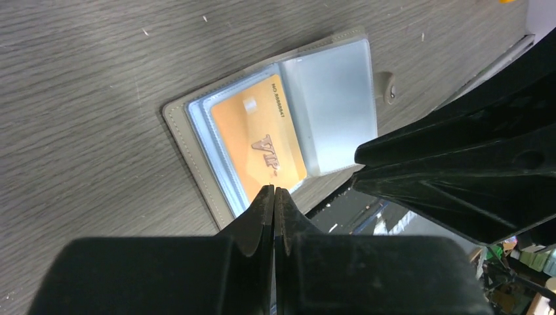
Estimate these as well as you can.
What is the depth value of the spot at column 77, row 94? Reply in plain English.
That's 5.3 in.
What is the depth value of the spot at column 223, row 148? Reply in plain English.
That's 7.0 in.
What is the depth value of the spot at column 93, row 169? Reply in plain English.
That's 5.7 in.
What is the depth value of the spot at column 176, row 55? Reply in plain English.
That's 6.2 in.
What is the depth value of the spot at column 508, row 41? Reply in plain English.
That's 18.6 in.
